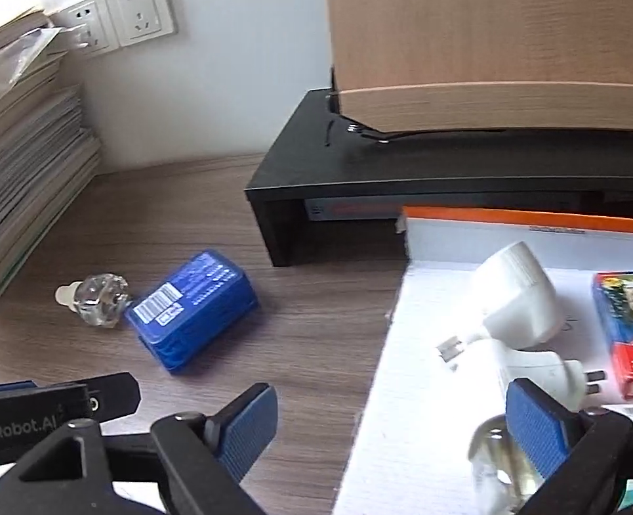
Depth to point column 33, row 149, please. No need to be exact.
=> Estimated at 52 cm.
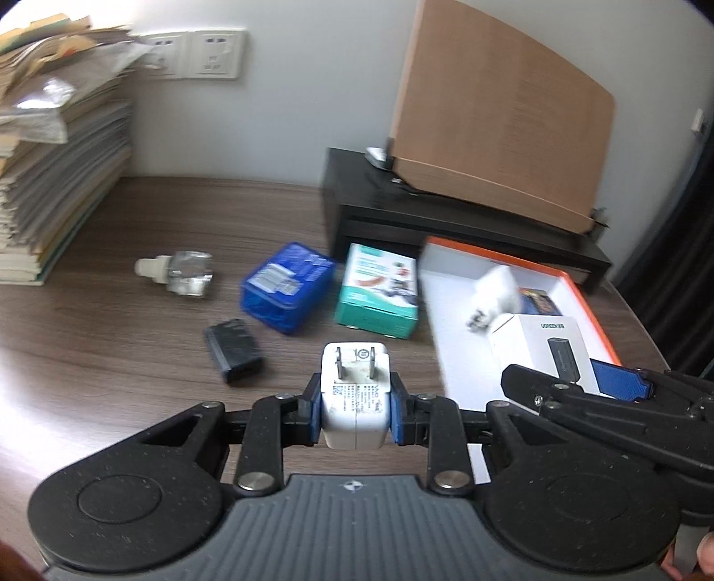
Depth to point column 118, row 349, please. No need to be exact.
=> Estimated at 23 cm.
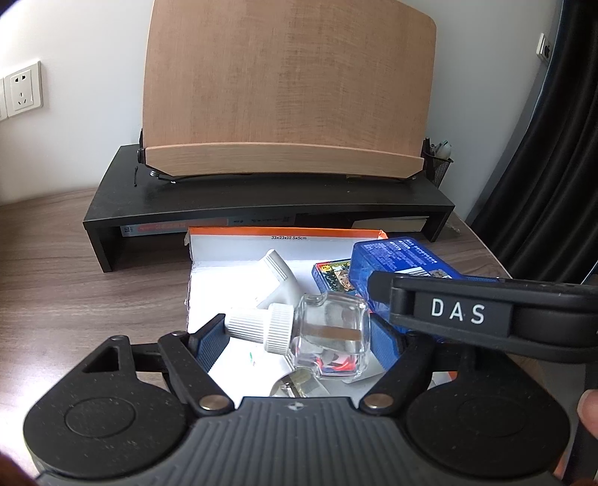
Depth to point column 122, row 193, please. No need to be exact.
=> Estimated at 26 cm.
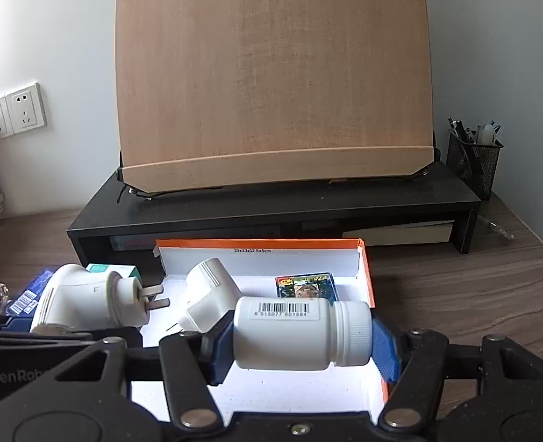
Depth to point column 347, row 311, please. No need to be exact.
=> Estimated at 12 cm.
